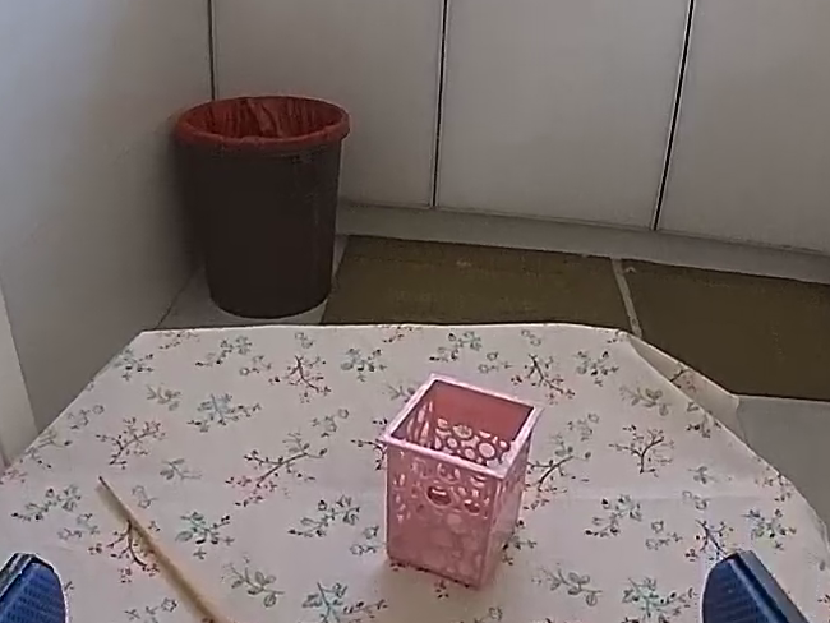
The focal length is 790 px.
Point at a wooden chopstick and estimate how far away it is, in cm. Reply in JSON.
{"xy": [207, 608], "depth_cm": 45.6}
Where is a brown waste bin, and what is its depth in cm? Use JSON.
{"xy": [257, 158], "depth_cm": 107.7}
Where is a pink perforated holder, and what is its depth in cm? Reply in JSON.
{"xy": [469, 499], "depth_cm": 43.9}
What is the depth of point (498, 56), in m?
1.236
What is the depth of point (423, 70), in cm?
126.4
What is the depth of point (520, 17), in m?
1.194
